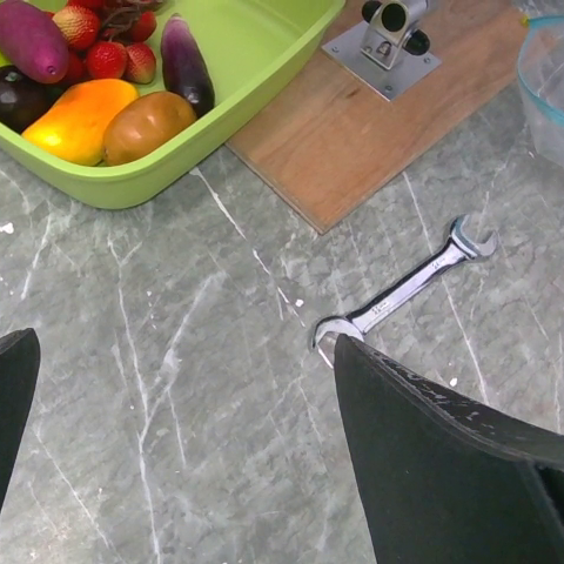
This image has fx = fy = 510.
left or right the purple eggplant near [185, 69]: left
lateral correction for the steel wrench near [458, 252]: 9.4 in right
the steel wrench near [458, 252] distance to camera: 18.6 in
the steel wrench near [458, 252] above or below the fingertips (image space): above
